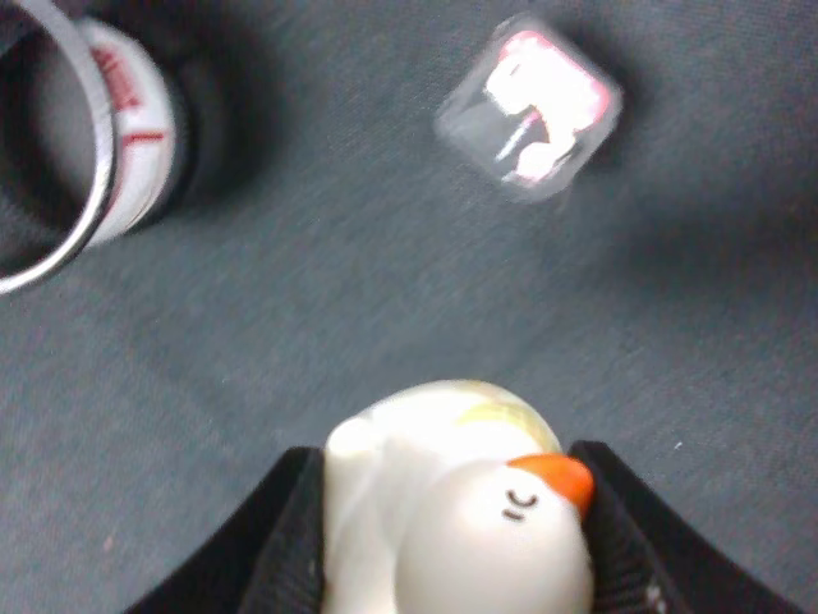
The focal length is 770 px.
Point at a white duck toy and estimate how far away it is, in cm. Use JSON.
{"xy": [455, 504], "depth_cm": 10.0}
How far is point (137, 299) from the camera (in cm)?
32.0
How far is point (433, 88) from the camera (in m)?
0.304
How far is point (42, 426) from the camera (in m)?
0.330
